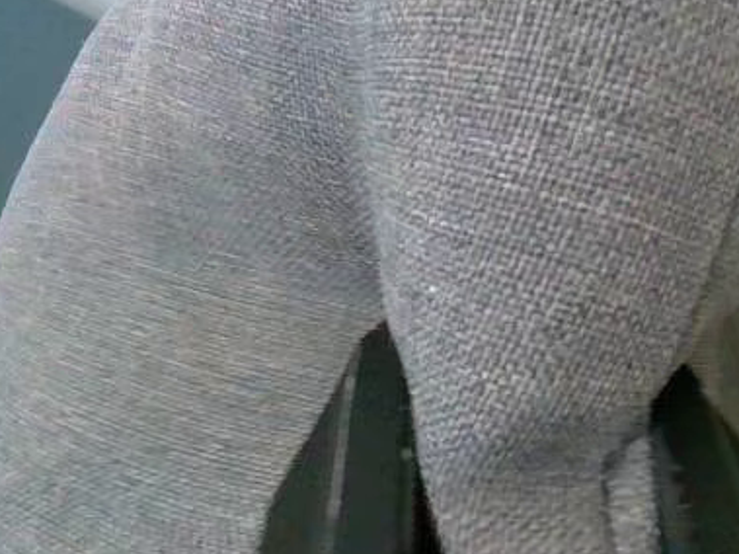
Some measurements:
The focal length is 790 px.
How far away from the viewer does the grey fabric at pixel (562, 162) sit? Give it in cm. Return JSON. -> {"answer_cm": 6.8}
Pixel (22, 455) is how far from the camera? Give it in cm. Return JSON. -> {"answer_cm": 12.4}
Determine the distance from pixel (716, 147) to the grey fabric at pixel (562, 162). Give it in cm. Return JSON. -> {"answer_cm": 1.4}
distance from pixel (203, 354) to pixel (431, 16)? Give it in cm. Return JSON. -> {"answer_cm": 6.5}
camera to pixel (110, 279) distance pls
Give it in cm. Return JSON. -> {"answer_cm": 12.6}
